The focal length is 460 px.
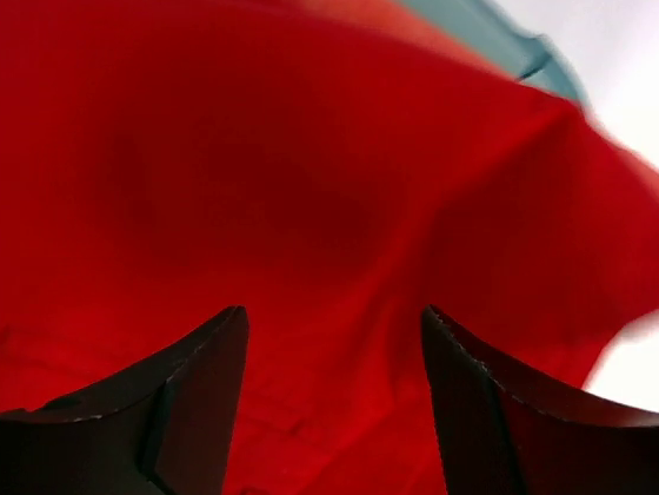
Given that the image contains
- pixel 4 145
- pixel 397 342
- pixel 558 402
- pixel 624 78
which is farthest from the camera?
pixel 624 78

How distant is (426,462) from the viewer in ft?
0.70

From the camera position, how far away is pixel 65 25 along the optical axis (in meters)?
0.17

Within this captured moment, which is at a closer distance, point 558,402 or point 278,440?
point 558,402

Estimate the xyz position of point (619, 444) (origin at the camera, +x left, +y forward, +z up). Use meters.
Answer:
(-0.029, 0.045, -0.019)

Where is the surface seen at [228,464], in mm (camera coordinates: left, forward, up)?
(51, 228, -109)

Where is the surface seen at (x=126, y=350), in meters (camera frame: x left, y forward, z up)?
(0.085, 0.189, -0.043)

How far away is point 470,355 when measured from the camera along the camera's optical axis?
0.326ft

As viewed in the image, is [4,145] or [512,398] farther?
[4,145]

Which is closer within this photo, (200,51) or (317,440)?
(200,51)

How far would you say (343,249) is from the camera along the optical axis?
0.650ft

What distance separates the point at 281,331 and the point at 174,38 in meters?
0.13

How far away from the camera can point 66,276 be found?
7.07 inches

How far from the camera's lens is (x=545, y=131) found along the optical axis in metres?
0.15

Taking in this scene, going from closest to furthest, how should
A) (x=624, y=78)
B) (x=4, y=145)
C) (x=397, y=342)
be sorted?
(x=4, y=145) → (x=397, y=342) → (x=624, y=78)

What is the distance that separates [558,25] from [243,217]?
249 millimetres

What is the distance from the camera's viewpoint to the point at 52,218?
177 mm

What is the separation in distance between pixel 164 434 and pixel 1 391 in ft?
0.47

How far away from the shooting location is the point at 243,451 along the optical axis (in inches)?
8.95

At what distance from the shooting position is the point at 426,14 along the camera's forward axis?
8.27 inches

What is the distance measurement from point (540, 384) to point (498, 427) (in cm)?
1.3

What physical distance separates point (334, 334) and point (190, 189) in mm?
91

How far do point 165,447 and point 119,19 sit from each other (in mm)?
158
